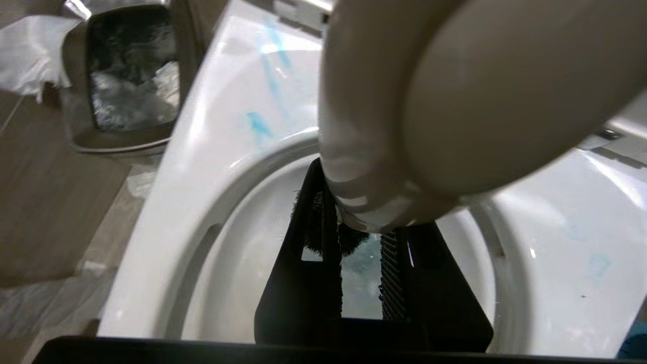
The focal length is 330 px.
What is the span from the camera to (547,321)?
238 millimetres

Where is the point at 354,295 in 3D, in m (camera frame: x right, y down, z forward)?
(0.037, 0.142, 0.407)

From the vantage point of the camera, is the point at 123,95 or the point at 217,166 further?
the point at 123,95

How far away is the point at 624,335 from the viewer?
235 mm

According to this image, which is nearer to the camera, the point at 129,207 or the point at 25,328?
the point at 25,328

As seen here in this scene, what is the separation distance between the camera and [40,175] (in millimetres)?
511

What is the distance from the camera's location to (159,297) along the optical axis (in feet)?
0.824

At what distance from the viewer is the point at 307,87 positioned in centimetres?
26.0

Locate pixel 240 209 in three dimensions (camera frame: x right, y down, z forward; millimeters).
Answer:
(-80, 26, 307)

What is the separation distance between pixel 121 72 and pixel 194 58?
0.444 ft

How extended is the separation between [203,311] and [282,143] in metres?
0.187

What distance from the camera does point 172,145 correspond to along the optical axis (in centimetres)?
26.1

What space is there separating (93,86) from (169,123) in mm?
113

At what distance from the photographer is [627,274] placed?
0.772 ft

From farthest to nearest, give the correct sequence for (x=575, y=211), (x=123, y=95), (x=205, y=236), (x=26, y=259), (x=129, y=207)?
(x=129, y=207) → (x=26, y=259) → (x=123, y=95) → (x=205, y=236) → (x=575, y=211)

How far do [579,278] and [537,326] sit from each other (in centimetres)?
4.7

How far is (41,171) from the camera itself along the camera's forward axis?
1.666 ft

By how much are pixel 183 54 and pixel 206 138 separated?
8.29 inches

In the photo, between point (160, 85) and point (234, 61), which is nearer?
point (234, 61)

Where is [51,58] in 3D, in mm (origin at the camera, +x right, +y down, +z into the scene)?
(-330, -147, 389)

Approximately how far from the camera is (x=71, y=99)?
15.71 inches

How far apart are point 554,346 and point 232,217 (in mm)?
280

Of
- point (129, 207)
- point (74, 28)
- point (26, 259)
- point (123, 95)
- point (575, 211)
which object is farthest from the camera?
point (129, 207)
